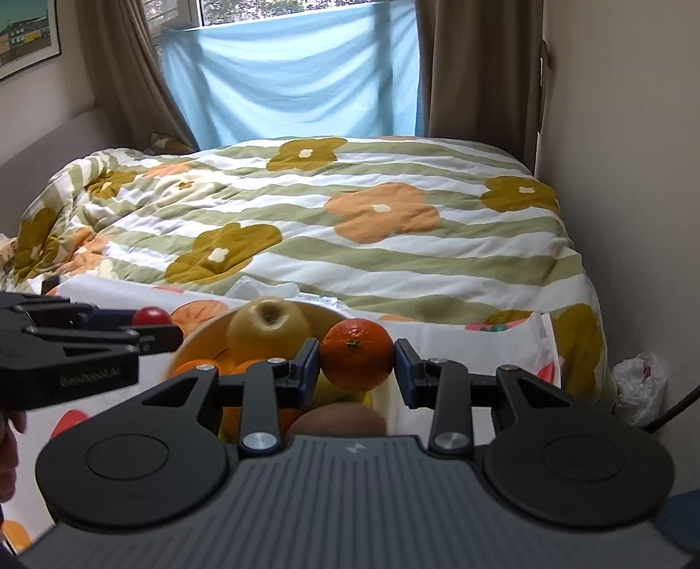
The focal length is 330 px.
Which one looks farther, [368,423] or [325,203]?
[325,203]

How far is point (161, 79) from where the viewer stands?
1.257 metres

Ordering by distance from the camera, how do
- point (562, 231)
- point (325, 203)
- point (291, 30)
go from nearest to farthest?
point (562, 231) → point (325, 203) → point (291, 30)

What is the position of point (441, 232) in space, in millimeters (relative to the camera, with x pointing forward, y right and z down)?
(729, 200, -87)

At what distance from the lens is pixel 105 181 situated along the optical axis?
107.5 cm

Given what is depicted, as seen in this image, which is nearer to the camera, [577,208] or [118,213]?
[577,208]

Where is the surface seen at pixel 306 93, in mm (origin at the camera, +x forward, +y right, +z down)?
(1365, -224, -830)

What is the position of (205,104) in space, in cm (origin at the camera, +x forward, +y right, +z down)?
(142.3, -77.6, -86.7)

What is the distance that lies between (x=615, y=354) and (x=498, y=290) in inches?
17.72

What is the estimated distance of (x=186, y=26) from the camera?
1.130 metres

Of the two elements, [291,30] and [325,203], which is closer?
[325,203]

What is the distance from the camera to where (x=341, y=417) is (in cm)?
18.5

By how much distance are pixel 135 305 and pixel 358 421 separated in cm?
33.9

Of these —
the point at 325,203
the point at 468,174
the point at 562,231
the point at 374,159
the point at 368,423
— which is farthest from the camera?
the point at 374,159

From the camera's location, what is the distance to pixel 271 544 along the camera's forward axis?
0.033 metres

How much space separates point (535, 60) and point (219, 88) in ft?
4.754

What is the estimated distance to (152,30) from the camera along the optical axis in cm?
110.8

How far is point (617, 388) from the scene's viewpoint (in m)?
0.468

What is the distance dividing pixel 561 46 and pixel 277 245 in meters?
1.140

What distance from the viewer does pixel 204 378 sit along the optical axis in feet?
0.270

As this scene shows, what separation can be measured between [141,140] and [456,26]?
169.9 cm

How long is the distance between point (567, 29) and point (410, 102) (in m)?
0.809

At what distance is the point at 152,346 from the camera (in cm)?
15.4
